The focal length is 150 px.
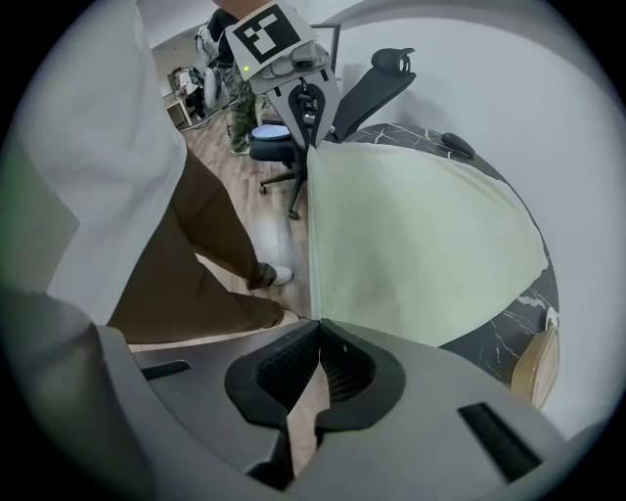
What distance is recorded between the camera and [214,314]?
23.6 cm

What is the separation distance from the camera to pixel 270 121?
0.468 meters

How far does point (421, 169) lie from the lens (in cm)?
20.0

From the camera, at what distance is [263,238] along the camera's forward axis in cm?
95.8

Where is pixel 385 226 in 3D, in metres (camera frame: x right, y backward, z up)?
(0.074, -0.154, 0.024)

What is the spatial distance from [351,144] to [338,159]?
5.7cm

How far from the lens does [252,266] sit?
574mm

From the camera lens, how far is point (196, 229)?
9.70 inches

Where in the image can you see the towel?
[411, 245]

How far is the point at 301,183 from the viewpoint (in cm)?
102.9

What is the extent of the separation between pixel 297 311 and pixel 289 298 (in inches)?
3.41

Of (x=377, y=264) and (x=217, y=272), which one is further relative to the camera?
(x=217, y=272)

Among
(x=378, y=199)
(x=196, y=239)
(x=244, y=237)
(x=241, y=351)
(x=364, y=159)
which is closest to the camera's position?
(x=241, y=351)

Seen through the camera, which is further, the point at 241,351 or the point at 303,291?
the point at 303,291

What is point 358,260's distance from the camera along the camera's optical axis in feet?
0.462

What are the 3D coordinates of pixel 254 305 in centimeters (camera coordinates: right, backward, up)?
(-22.4, -46.9, -20.1)

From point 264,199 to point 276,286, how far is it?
2.309 ft

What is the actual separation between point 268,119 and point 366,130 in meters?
0.436
